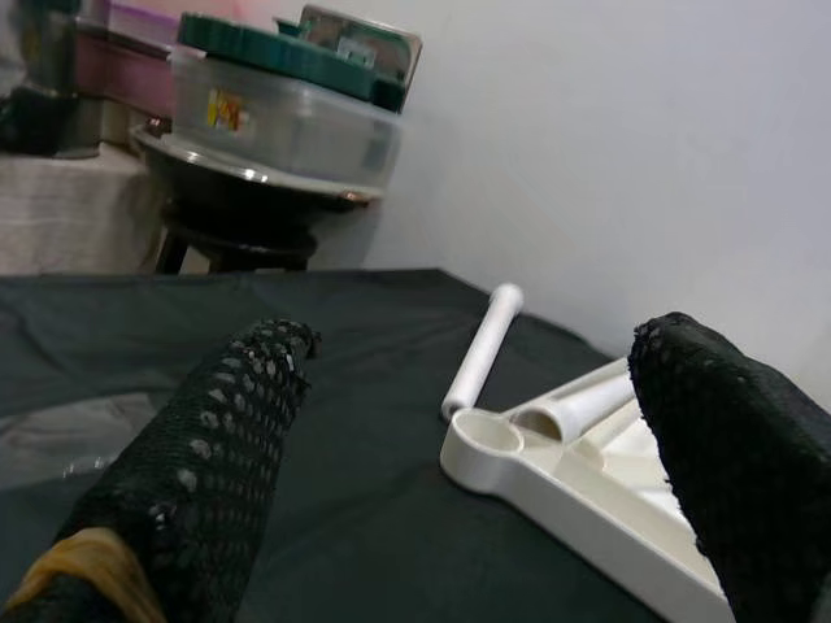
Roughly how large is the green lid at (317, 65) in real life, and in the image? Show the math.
Real size ≈ 35.6 cm
Edges: (181, 24), (404, 92)
Size in the image = √((404 - 181)² + (92 - 24)²) = 233 px
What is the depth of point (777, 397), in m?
0.069
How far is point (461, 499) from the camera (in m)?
0.345
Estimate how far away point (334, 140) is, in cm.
82.6
